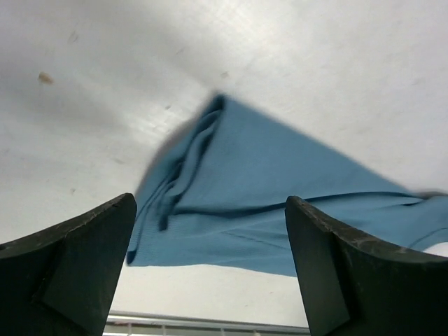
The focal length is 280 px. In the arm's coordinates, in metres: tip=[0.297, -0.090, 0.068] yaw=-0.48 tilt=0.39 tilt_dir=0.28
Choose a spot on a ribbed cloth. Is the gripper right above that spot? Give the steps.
Ribbed cloth: at (211, 201)
Going straight down, the gripper lands at: (188, 148)
Offset right in the image ≈ 0.015 m
Offset up in the image ≈ -0.052 m
Image right, in the arm's axes = (cos(yaw), sin(yaw)) = (cos(-0.48), sin(-0.48)) = (0.887, -0.462)
Image up, in the arm's axes = (-sin(yaw), cos(yaw)) = (0.462, 0.887)
Move = offset right × image right + offset up × image up = 0.015 × (0.887, -0.462) + (-0.052) × (0.462, 0.887) = (-0.011, -0.053) m
Goal = tip + move = (0.297, -0.090) + (-0.011, -0.053) = (0.286, -0.143) m
Distance to move = √((-0.011)² + (-0.053)²) = 0.054 m
Lined up (within 0.02 m)? 0.054 ≥ 0.02, so no
